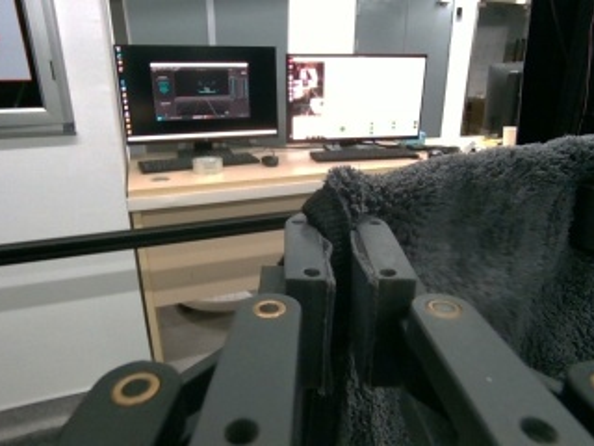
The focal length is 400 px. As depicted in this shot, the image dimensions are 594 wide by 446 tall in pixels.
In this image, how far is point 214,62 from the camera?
1.553 metres

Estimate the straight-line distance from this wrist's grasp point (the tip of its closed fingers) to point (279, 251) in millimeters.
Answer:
1361

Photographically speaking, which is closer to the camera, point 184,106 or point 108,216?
point 108,216

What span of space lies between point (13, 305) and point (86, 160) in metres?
0.479

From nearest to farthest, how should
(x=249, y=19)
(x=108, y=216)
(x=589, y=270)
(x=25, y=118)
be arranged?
(x=589, y=270) → (x=25, y=118) → (x=108, y=216) → (x=249, y=19)

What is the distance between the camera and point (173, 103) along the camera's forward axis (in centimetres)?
154.0

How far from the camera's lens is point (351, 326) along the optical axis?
0.299 feet

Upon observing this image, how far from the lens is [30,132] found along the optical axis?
103.8cm

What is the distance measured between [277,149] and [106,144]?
80.4 centimetres

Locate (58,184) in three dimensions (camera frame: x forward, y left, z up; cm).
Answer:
(109.8, 65.8, 10.5)

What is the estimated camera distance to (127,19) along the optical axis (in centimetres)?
159.2

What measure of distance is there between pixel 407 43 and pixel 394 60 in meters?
3.811

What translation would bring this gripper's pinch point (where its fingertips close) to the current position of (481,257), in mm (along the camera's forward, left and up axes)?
(30, -57, -5)

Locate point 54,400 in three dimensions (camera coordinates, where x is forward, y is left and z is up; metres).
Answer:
(1.283, 0.783, -0.574)

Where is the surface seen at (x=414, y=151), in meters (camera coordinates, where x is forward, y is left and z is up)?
(1.738, -0.507, 0.307)

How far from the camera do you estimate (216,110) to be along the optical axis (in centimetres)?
160.8

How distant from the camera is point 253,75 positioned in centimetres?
162.0

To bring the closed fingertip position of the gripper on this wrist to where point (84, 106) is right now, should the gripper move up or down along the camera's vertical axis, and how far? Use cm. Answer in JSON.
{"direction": "up", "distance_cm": 32.0}

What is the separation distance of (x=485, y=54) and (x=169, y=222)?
5760 millimetres

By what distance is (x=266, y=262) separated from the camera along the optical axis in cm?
146.0

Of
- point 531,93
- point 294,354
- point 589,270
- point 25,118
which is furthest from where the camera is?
point 531,93

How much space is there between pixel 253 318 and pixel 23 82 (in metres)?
1.211

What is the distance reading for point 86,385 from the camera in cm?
131.2

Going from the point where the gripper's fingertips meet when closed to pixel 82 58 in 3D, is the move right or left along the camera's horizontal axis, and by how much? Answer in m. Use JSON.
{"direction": "left", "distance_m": 0.570}

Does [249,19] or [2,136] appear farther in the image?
[249,19]

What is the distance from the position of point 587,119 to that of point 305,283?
5.093 feet
